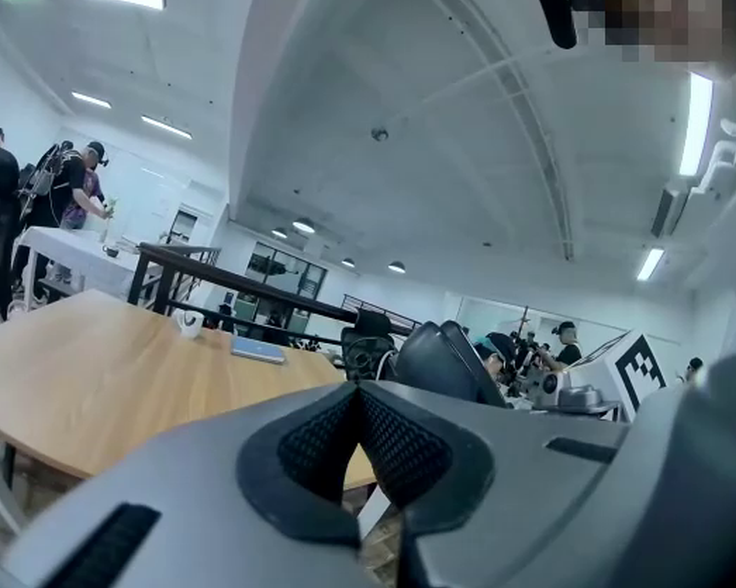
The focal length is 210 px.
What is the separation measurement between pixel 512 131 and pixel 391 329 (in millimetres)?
2533

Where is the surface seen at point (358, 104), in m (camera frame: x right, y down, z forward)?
(-0.079, -2.272, 2.013)

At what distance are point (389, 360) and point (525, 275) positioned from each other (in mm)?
5161

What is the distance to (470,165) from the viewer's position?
2.57 m

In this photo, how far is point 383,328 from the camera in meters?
1.50

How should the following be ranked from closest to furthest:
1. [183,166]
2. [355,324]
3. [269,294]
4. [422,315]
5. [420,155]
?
1. [269,294]
2. [355,324]
3. [420,155]
4. [183,166]
5. [422,315]

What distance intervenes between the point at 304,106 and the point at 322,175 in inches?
64.40

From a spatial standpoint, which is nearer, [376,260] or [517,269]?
[517,269]

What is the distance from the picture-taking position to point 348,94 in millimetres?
1878

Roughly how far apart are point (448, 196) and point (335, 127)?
2201 millimetres

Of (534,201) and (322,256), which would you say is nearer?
(534,201)

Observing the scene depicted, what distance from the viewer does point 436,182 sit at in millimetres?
3196

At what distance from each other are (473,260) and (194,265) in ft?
18.32

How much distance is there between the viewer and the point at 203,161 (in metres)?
3.57

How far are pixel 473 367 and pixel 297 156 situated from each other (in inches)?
165.08

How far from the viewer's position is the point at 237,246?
542.8 cm

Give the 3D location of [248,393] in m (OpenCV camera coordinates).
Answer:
(-0.352, 0.303, 0.552)

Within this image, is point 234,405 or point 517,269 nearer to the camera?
point 234,405

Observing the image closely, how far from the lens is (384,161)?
300.5 cm

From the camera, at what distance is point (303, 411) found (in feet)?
0.25

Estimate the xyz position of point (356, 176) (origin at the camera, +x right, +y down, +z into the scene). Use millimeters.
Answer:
(-185, -2170, 3588)

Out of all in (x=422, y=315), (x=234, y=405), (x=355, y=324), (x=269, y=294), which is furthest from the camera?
(x=422, y=315)

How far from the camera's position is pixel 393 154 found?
2.80 m
